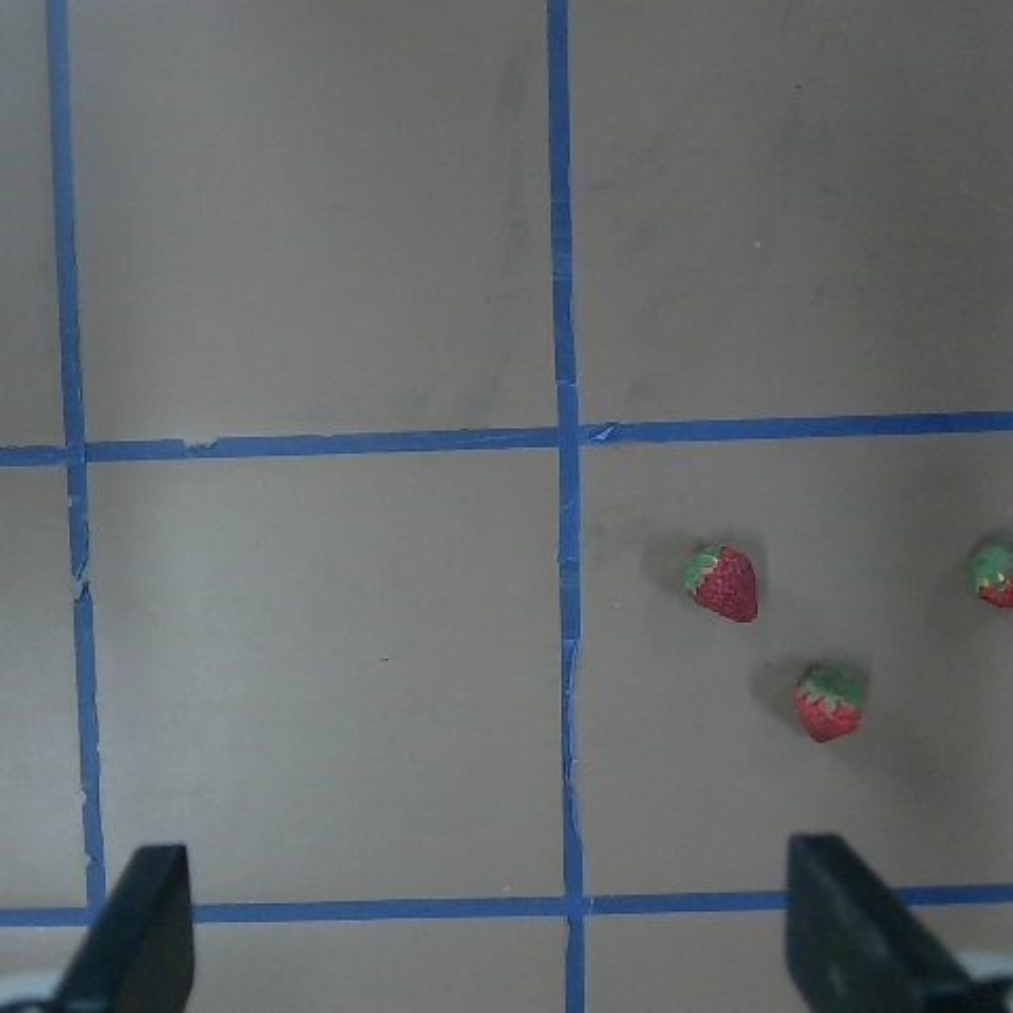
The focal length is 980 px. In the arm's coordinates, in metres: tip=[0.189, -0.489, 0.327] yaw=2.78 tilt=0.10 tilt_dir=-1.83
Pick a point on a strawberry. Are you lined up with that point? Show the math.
Strawberry: pixel (722, 581)
Going straight down, the gripper lands at: (448, 625)
Error right in the picture ≈ 0.128 m
Error up in the picture ≈ 0.021 m
Picture right, in the arm's axes = (cos(yaw), sin(yaw)) = (cos(2.78), sin(2.78)) = (-0.935, 0.354)
Picture up, in the arm's axes = (-sin(yaw), cos(yaw)) = (-0.354, -0.935)
Move = error right × picture right + error up × picture up = 0.128 × (-0.935, 0.354) + 0.021 × (-0.354, -0.935) = (-0.127, 0.026) m
Goal = tip + move = (0.189, -0.489) + (-0.127, 0.026) = (0.062, -0.463) m
Length of the move = √((-0.127)² + 0.026²) = 0.130 m
Lined up (within 0.02 m)? 0.130 ≥ 0.02, so no
